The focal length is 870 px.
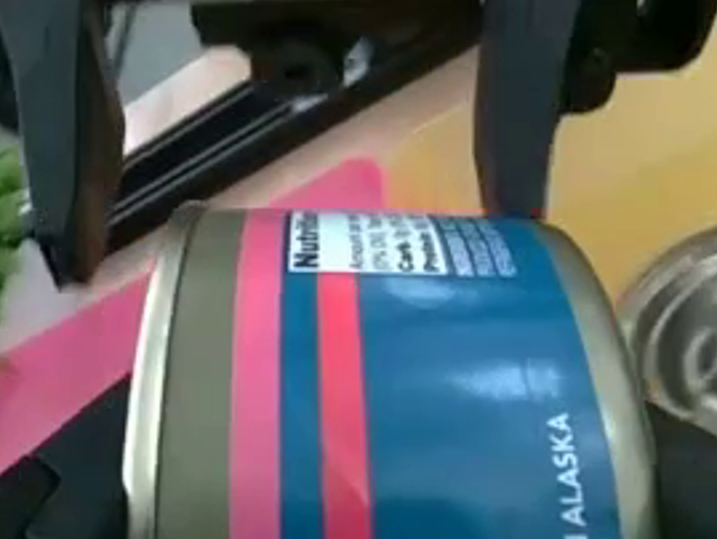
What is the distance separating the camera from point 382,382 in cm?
7.7

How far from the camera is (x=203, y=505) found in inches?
2.76

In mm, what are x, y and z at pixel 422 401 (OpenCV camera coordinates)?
(5, 11, 77)

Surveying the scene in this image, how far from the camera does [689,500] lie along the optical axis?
7.0 centimetres

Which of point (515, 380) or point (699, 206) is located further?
point (699, 206)

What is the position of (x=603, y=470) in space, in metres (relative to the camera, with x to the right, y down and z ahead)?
(0.020, 0.016, 0.074)

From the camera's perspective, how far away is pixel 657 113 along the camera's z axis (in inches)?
13.24

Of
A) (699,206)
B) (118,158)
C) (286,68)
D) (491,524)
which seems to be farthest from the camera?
(699,206)

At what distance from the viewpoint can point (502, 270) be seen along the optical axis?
0.09m

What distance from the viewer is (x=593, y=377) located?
7.9 centimetres

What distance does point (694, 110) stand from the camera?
1.105 ft

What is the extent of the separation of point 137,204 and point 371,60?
0.18m

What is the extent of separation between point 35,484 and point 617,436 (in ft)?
0.16

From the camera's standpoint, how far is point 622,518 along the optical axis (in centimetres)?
7.2

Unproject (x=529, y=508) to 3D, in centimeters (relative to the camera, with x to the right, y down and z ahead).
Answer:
(1.4, 1.9, 7.2)

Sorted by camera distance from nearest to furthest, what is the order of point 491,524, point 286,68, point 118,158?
1. point 491,524
2. point 118,158
3. point 286,68

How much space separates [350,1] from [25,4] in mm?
73

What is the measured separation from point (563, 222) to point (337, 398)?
30.2cm

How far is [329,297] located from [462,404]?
0.02 meters

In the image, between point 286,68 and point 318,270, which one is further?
point 286,68

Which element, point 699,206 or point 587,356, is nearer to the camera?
point 587,356

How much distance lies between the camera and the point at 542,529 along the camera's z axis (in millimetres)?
72

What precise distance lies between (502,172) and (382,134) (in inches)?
13.58
